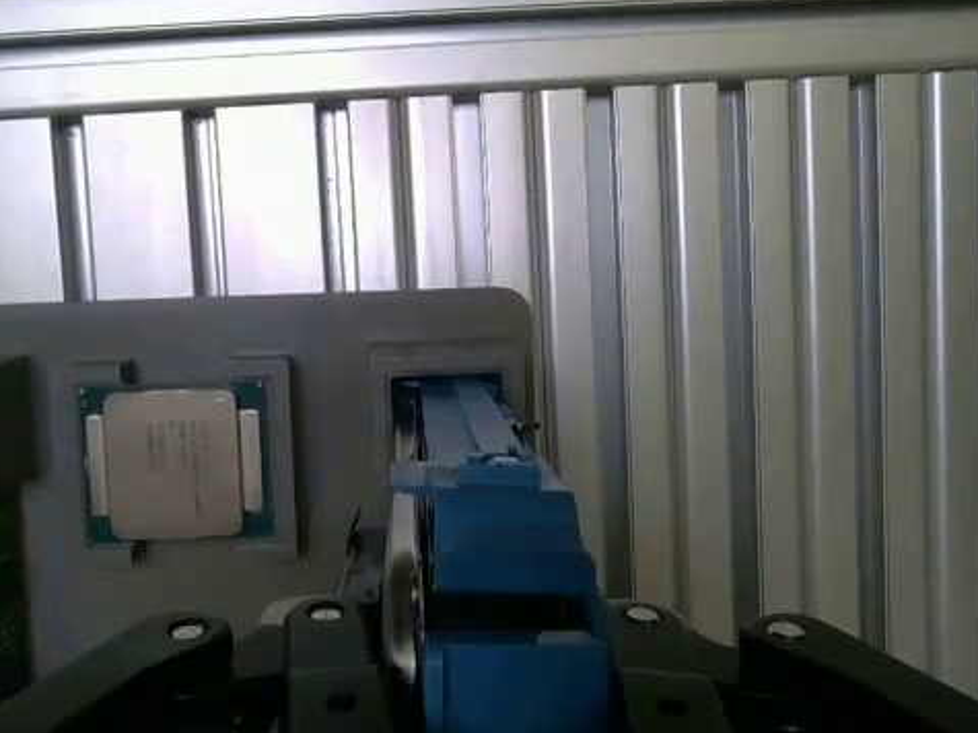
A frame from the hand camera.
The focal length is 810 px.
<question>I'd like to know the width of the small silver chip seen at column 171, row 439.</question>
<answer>3.7 cm</answer>
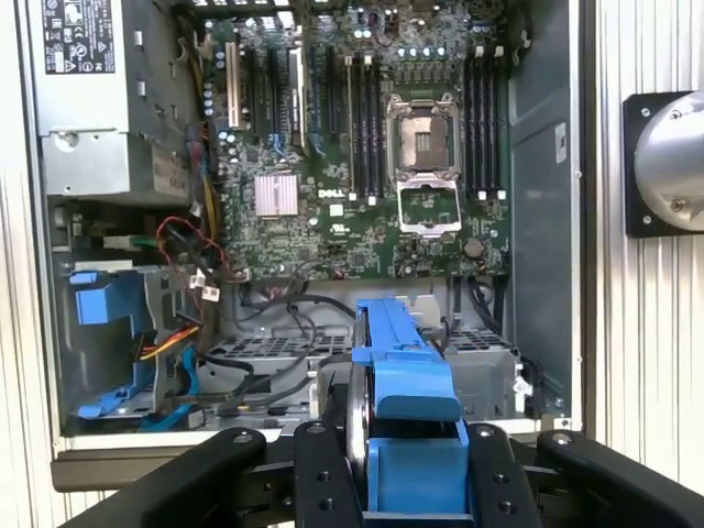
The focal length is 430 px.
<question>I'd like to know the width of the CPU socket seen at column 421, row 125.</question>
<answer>7.4 cm</answer>
